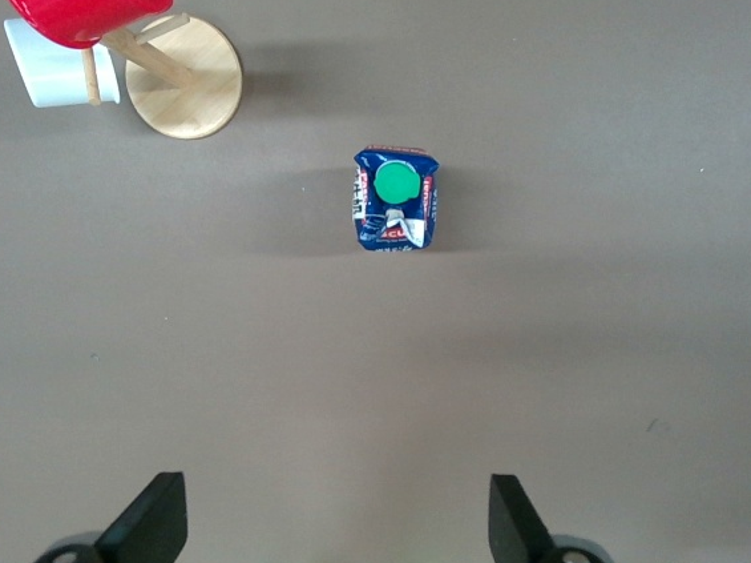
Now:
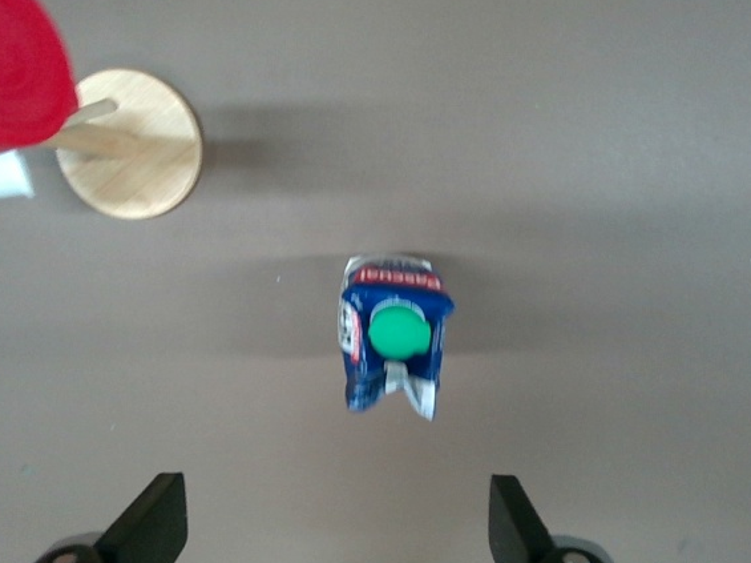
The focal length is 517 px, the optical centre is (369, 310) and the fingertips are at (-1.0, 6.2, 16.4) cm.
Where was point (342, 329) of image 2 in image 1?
[355, 207]
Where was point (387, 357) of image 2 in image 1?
[388, 203]
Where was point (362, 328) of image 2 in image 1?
[369, 180]
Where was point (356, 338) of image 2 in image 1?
[365, 195]
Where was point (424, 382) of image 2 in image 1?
[416, 220]
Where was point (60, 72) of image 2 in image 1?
out of view
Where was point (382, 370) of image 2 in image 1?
[384, 215]
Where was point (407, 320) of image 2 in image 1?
[403, 172]
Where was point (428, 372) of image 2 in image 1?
[418, 212]
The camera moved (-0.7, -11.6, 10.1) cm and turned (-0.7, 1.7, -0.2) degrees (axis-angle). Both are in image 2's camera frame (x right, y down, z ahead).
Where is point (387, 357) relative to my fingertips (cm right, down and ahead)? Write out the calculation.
Same point in image 1: (388, 203)
Lens distortion: small
With the camera's turn undone = (388, 203) rotated by (0.7, -1.7, 0.2) degrees = (373, 197)
Shift in y = 197 - 357 = -160 px
Pixels from centre = 197 - 310 = -113 px
Depth = (focal length * move down - pixels from centre * move ahead) / shift = (517 * (-11.6) - (-113) * 10.1) / (-160) = (-5997.2 - (-1141.3)) / (-160) = -4855.9 / (-160) = 30.3 cm
Right of the camera = (x - centre x) * depth / focal length = (387 - 369) * 30.3 / 517 = 1.1 cm
Down from the camera = (y - centre y) * depth / focal length = (357 - 310) * 30.3 / 517 = 2.8 cm
Offset = (right, down, depth) - fingertips = (1.1, 2.8, 30.3) - (-1.0, 6.2, 16.4) = (2.1, -3.4, 13.9) cm
If I closed now, would that point be between the fingertips? no
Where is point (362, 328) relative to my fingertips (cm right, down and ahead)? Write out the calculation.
Same point in image 1: (369, 180)
Lens distortion: small
With the camera's turn undone = (369, 180) rotated by (0.7, -1.7, 0.2) degrees = (354, 173)
Shift in y = 173 - 328 = -155 px
Pixels from centre = 173 - 310 = -137 px
Depth = (focal length * move down - pixels from centre * move ahead) / shift = (517 * (-11.6) - (-137) * 10.1) / (-155) = (-5997.2 - (-1383.7)) / (-155) = -4613.5 / (-155) = 29.8 cm
Right of the camera = (x - centre x) * depth / focal length = (362 - 369) * 29.8 / 517 = -0.4 cm
Down from the camera = (y - centre y) * depth / focal length = (328 - 310) * 29.8 / 517 = 1.0 cm
Offset = (right, down, depth) - fingertips = (-0.4, 1.0, 29.8) - (-1.0, 6.2, 16.4) = (0.6, -5.2, 13.4) cm
If I closed now, would that point be between the fingertips? no
